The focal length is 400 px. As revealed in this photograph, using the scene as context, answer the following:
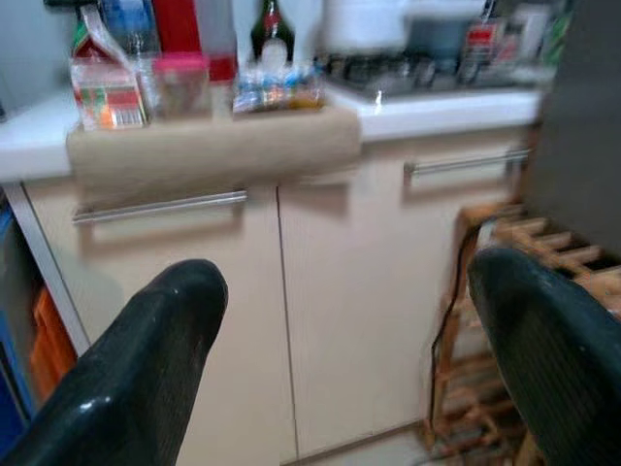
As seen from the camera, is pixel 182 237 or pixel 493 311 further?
pixel 182 237

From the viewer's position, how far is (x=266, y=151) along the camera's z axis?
479 millimetres

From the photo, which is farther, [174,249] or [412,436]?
[412,436]

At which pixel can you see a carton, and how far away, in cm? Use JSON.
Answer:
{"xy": [102, 92], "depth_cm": 43.6}

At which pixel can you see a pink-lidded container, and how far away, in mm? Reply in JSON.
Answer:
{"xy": [179, 86], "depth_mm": 454}

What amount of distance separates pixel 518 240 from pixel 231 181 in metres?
0.423

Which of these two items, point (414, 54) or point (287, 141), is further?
point (414, 54)

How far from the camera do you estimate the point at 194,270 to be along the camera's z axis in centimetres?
9.0

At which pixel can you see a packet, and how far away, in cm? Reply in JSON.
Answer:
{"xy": [277, 92], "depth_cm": 46.5}

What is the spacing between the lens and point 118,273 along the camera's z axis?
1.716 ft

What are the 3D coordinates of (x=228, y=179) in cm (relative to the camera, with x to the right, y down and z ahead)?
(-10.1, -6.9, 48.3)

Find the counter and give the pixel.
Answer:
(40,121)

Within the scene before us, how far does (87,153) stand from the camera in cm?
41.4

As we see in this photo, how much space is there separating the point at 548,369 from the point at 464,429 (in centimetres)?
91.9

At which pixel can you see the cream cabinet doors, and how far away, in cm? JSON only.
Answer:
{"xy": [340, 292], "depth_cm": 66.5}

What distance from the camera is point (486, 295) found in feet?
0.305

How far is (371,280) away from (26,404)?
1.648 feet

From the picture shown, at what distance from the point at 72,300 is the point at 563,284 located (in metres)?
0.585

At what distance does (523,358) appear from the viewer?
0.078 m

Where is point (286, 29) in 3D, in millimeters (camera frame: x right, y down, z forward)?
(-52, -437, 832)

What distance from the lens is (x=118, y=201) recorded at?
45.4 cm

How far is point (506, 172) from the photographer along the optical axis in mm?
636

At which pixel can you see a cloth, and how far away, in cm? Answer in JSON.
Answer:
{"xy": [214, 142], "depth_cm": 45.6}
